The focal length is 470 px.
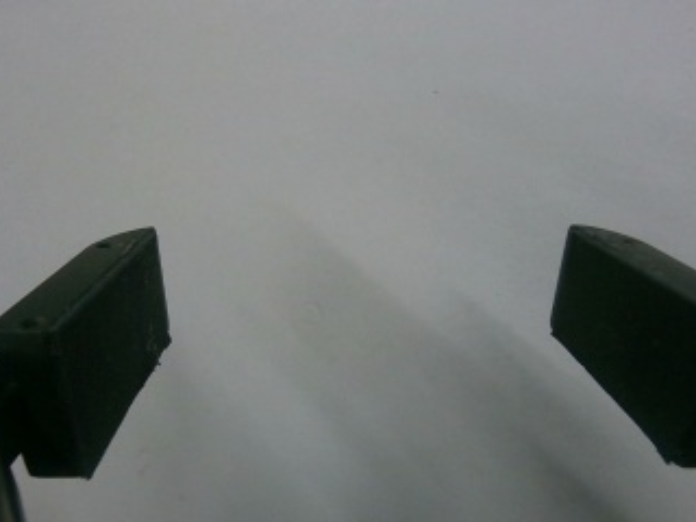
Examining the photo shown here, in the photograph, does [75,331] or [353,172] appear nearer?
[75,331]

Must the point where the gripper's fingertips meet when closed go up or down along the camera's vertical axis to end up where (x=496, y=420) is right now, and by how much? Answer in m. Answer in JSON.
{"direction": "down", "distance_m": 0.030}

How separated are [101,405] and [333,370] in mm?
67

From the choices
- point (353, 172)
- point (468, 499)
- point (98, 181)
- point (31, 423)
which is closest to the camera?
point (31, 423)

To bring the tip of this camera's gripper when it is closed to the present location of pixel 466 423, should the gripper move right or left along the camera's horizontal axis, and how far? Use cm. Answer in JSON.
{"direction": "right", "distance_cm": 2.5}

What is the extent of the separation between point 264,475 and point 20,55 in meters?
0.241

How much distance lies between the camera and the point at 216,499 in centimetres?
11.8

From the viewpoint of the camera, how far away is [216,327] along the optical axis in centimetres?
14.0

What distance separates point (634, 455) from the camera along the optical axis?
0.107 metres

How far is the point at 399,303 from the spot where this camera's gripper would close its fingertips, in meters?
0.024

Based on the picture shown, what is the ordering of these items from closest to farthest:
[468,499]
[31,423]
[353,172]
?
[31,423] → [468,499] → [353,172]

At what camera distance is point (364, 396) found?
123 mm

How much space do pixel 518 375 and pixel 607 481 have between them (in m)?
0.028

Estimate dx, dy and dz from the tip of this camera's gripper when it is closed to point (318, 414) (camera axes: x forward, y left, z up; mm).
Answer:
(11, 11, -32)

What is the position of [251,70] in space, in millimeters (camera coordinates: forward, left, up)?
(190, 39, 77)

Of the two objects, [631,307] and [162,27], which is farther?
[162,27]

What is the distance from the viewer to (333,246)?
0.478 ft

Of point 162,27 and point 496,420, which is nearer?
point 496,420

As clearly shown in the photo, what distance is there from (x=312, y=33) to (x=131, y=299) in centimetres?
15.1

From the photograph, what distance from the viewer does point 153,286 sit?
0.303 feet

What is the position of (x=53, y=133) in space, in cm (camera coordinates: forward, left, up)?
(19.7, 12.7, 5.5)

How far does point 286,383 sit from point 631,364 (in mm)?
82

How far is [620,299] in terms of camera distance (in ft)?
0.273

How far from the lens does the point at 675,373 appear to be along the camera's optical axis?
0.237 ft

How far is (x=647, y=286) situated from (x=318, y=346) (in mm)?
81

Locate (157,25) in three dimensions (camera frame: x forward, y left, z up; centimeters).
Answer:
(21.7, 9.0, 11.1)

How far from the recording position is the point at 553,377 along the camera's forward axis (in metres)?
0.118
